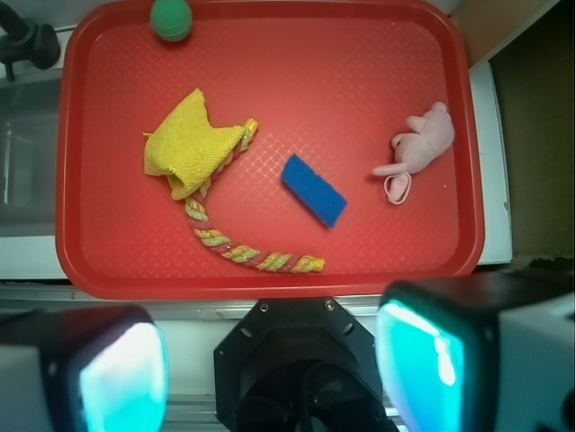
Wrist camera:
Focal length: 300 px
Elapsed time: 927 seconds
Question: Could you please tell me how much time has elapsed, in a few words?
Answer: 927 seconds

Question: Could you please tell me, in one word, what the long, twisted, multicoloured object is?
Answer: Rope

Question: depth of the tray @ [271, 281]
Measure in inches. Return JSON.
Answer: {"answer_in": 11}

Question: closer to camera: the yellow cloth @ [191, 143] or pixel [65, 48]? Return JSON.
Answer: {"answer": "yellow cloth @ [191, 143]"}

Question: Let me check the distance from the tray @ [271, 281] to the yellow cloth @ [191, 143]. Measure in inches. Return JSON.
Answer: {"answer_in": 6}

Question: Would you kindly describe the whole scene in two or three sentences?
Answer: A red tray seen from above holds a yellow cloth lying over part of a twisted rope, a blue rectangular block, a pink plush toy and a green ball. Part of a grey basin is visible on the left, and a wooden panel is at the top right. Black gripper parts with bright cyan areas are at the bottom of the view.

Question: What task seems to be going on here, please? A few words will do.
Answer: Picking up small objects

